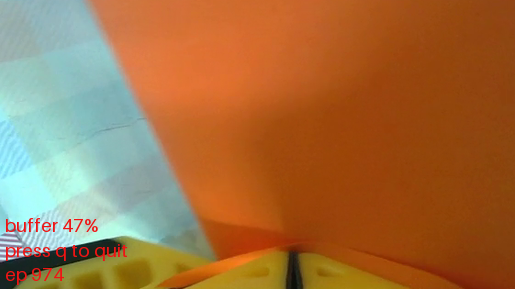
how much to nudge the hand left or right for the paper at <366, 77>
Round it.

1 cm to the right

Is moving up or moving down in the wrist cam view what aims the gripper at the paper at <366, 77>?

Up

